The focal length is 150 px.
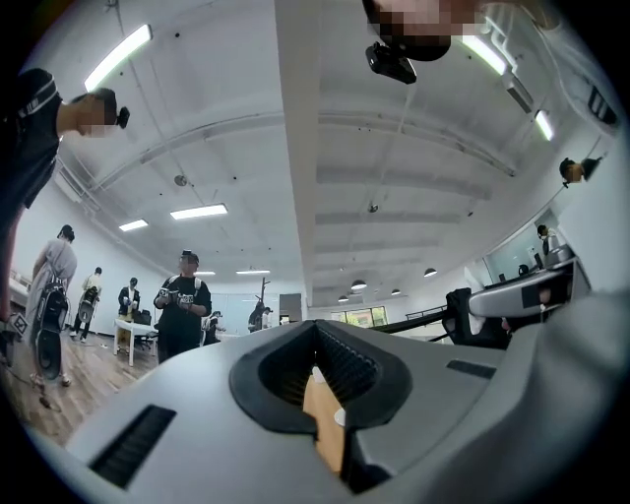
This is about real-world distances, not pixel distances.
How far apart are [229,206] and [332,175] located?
2.544 m

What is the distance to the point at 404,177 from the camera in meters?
2.871

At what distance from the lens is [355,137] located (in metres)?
2.131

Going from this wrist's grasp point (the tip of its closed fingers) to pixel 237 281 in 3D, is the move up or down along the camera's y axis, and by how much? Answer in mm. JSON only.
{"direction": "down", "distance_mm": 1357}

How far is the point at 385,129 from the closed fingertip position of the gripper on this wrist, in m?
2.769

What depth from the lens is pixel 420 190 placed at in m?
3.215

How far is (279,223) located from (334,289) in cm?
508.5

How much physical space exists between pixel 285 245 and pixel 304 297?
2.602 m

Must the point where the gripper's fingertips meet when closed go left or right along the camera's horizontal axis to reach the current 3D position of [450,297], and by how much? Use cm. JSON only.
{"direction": "right", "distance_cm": 129.8}

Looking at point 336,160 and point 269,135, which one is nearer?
point 269,135

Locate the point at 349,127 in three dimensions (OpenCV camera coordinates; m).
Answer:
(0.502, -1.785, 1.780)

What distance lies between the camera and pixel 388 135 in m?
2.059

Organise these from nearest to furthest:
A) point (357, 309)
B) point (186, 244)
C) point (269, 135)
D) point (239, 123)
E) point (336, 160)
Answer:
point (239, 123), point (269, 135), point (336, 160), point (186, 244), point (357, 309)

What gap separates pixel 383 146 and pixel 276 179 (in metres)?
2.179

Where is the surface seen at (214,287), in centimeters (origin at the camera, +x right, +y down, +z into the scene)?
(-456.5, 172.7, 584.6)

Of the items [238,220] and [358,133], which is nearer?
[358,133]

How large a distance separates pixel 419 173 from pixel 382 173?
3.335 ft

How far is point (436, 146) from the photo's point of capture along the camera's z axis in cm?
209.9

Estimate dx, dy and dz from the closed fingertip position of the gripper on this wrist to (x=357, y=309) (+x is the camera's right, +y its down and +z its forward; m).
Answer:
(2.240, 3.135, 7.318)

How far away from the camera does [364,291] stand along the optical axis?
298.80 inches

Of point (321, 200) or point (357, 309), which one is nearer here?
point (321, 200)

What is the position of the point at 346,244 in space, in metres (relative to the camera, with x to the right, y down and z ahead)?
(1.090, -0.183, 5.238)

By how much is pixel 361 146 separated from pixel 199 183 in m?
3.383

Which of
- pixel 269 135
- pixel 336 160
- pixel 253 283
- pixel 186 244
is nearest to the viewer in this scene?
pixel 269 135

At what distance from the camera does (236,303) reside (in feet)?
18.767

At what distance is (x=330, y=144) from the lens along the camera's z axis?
2.254 metres

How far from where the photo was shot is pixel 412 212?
3.932 meters
